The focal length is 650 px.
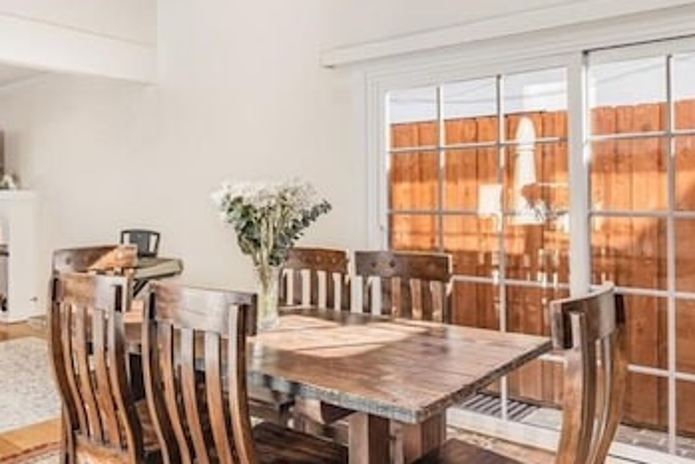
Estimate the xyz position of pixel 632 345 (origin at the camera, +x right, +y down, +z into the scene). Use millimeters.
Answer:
(1349, 538, 3357)

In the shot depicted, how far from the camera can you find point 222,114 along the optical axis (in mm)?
4884

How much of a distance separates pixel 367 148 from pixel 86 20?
2.60m

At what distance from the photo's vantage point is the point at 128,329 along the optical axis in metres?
2.40

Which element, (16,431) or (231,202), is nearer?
(231,202)

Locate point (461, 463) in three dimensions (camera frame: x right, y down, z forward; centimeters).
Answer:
(33, 69, 205)

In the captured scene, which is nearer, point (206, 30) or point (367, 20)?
point (367, 20)

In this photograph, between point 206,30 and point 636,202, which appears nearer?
point 636,202

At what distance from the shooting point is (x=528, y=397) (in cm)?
367

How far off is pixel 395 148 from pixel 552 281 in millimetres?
1183

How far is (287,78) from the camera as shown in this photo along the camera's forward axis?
175 inches

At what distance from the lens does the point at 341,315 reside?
2.92 m

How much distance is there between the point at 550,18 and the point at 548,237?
1103 millimetres

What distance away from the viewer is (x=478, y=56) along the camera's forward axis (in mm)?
3585

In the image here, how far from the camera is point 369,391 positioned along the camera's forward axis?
1816mm

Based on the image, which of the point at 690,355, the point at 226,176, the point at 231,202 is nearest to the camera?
the point at 231,202

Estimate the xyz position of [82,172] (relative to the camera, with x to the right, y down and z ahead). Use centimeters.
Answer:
(-259, -58, 605)

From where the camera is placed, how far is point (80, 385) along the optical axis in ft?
7.26

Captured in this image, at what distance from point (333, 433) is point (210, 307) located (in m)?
0.81

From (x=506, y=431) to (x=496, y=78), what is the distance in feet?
6.19

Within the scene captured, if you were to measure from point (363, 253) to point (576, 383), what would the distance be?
1.59 metres

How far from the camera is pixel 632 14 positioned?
10.2ft

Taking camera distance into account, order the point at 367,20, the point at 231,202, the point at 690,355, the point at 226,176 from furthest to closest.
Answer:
the point at 226,176 > the point at 367,20 > the point at 690,355 > the point at 231,202
